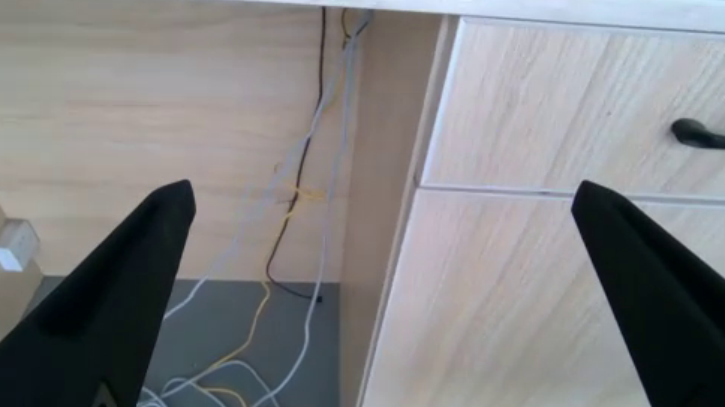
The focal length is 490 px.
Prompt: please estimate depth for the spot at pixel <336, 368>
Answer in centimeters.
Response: That's 105.6 centimeters.

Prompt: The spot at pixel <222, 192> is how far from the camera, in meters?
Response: Depth: 0.979 meters.

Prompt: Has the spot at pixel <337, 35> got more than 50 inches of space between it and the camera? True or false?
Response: false

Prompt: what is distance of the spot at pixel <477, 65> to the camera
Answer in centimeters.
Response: About 29.2 centimeters.

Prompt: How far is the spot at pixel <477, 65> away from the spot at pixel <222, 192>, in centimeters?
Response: Somewhere around 76.9 centimeters.

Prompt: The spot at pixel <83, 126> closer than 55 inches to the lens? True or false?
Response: true

